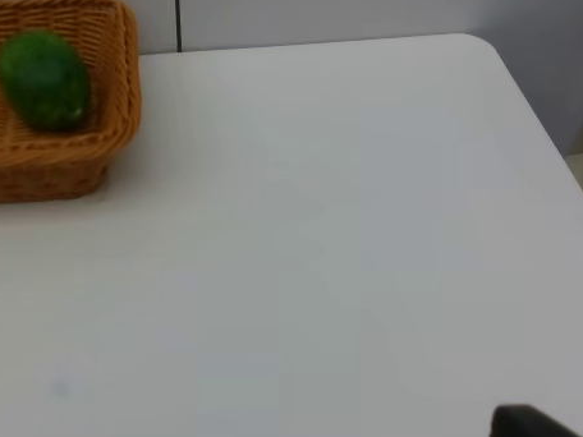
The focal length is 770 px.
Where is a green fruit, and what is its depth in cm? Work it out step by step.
Position in the image: (41, 72)
Opposite edges: (21, 33), (68, 128)
Span in the image = √((68 - 21)² + (128 - 33)²) = 106 px
Actual span ≈ 7.6 cm
Depth = focal length · actual span / span in the image = 770 · 7.6 / 106 = 55.2 cm
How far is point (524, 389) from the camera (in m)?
0.43
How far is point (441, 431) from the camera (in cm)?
41.4
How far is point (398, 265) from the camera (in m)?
0.50
